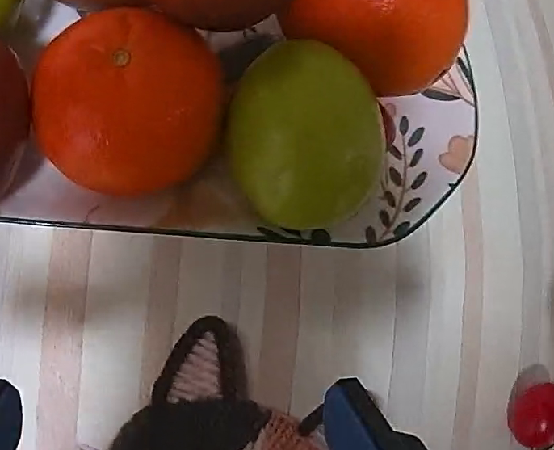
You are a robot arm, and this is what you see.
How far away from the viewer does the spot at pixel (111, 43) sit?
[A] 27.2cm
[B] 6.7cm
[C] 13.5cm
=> C
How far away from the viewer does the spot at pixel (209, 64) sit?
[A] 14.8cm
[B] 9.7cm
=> A
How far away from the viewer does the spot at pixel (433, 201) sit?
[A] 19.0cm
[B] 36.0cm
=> A
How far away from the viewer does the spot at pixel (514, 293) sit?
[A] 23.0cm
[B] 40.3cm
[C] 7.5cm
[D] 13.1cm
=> A
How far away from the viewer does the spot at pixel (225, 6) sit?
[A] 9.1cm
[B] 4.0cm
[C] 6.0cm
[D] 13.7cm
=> D
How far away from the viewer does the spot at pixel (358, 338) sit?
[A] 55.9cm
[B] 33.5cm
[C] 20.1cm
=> C
